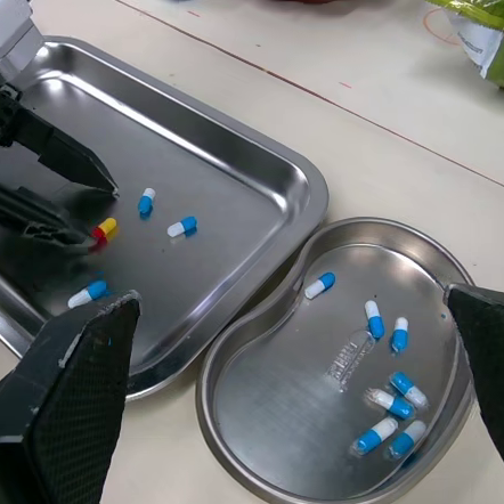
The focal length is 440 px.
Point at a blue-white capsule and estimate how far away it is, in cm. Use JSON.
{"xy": [405, 441], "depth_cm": 21.3}
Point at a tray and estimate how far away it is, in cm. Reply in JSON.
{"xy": [283, 415], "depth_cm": 22.2}
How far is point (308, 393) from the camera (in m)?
0.23
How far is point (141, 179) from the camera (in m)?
0.32
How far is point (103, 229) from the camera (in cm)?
28.2
